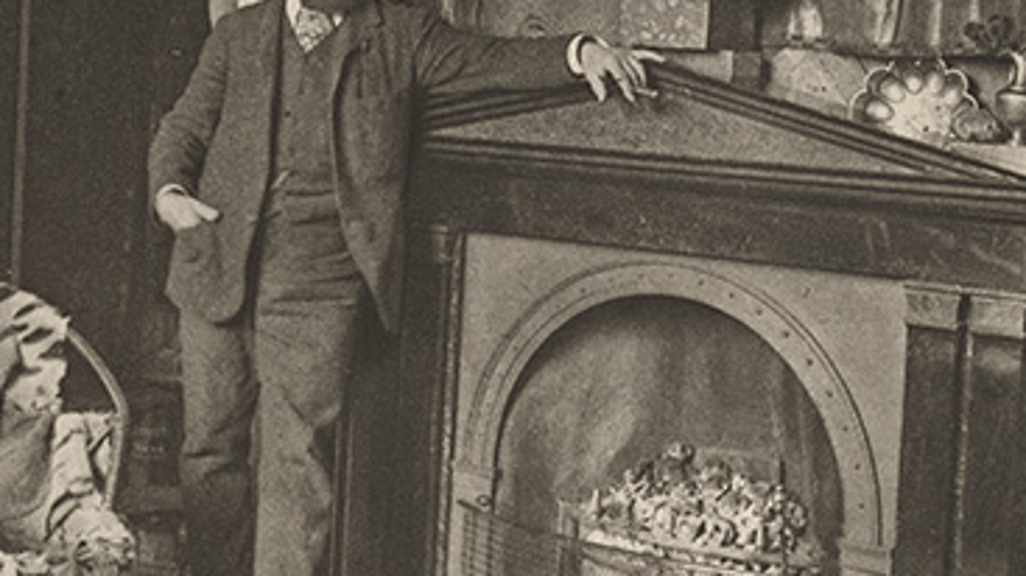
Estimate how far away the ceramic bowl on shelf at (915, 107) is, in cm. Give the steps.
Edges: (855, 94), (996, 128)
Physical size: about 30.5 cm
Size in pixels = sqrt((996 - 855)^2 + (128 - 94)^2) = 145 px
Focal length: about 2060 px
Depth = focal length * physical size / size in pixels = 2060 * 30.5 / 145 = 433.3 cm
